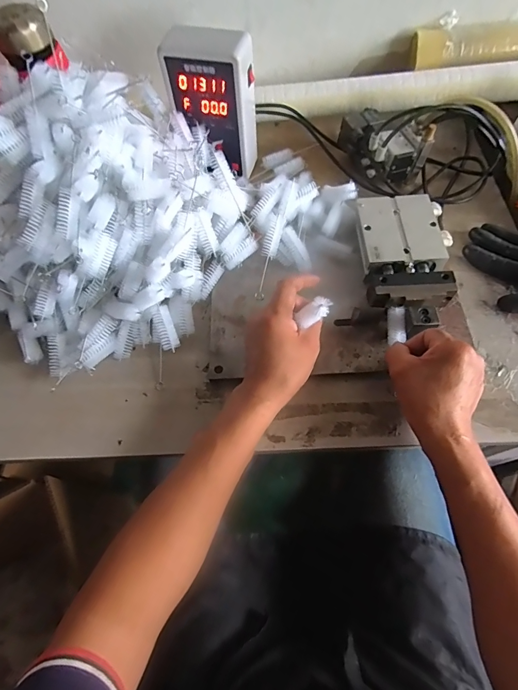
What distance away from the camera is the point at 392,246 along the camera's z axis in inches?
17.99

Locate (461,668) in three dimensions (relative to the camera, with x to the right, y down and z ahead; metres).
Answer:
(0.219, 0.350, 0.395)

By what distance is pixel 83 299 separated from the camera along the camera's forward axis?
441 millimetres

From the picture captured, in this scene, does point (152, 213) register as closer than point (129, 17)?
Yes

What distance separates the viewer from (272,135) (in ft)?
2.161

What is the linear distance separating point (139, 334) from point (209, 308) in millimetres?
96

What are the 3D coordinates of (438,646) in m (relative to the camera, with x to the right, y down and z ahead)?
(0.200, 0.335, 0.405)

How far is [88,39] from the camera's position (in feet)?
1.920

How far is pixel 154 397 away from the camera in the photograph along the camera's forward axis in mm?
433

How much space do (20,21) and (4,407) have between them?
1.565ft

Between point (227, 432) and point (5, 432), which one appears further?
point (5, 432)

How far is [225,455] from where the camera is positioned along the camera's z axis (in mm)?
355

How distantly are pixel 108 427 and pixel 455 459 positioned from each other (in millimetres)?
361

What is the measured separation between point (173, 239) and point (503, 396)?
41.4 centimetres

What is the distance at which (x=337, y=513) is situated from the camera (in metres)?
0.518

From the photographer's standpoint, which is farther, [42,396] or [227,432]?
[42,396]

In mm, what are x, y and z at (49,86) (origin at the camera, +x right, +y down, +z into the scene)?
(-220, -271, 383)

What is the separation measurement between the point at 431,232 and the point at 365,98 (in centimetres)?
27.7

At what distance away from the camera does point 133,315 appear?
16.60 inches

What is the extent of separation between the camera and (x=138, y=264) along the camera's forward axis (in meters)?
0.423

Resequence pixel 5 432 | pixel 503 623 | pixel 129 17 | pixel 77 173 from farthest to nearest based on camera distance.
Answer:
pixel 129 17 > pixel 5 432 > pixel 77 173 > pixel 503 623

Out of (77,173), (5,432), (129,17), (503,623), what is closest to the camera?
(503,623)

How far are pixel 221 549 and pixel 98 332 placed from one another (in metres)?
0.347
